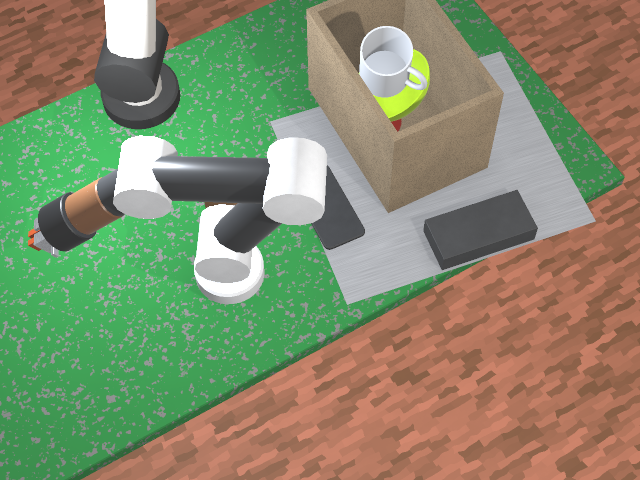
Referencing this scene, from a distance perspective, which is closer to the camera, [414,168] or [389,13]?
[414,168]

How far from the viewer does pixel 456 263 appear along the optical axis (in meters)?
1.933

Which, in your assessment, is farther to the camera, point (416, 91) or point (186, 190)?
point (416, 91)

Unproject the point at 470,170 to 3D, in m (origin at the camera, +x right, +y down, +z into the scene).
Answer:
(0.262, -0.121, 2.011)

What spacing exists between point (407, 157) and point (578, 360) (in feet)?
3.128

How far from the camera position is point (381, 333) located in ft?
8.665

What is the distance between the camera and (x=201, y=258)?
179.9 cm

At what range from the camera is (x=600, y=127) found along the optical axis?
2.913 metres

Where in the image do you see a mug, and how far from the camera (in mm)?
(388, 59), 1963 mm

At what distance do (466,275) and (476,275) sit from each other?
0.077ft

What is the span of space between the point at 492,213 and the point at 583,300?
2.697 feet

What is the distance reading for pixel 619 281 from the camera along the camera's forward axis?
2701 mm

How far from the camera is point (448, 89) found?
6.604 ft

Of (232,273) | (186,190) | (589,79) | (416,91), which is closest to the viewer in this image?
(186,190)

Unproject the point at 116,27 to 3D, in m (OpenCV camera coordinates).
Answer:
(-0.331, -0.345, 1.881)

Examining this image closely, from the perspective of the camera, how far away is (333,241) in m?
1.956

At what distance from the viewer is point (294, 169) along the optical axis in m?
1.631

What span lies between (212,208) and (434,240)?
0.374 metres
